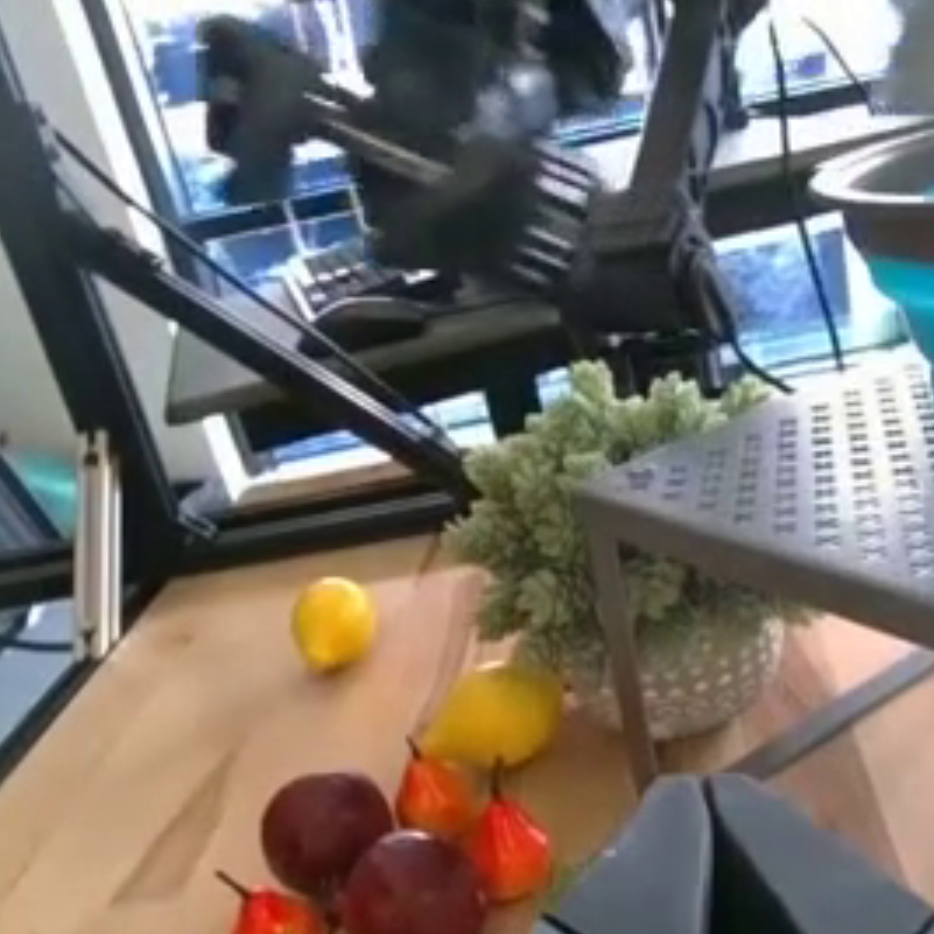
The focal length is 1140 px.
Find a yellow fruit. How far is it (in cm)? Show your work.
Location: (334, 613)
Endpoints: (295, 641), (373, 602)
Size in the image = sqrt((373 - 295)^2 + (641 - 602)^2) = 87 px
True size ≈ 4.4 cm
Depth = focal length * true size / size in the image = 1140 * 4.4 / 87 = 57.7 cm
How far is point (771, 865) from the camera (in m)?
0.08
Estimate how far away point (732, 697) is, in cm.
45.4
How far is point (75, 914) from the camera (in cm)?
44.3
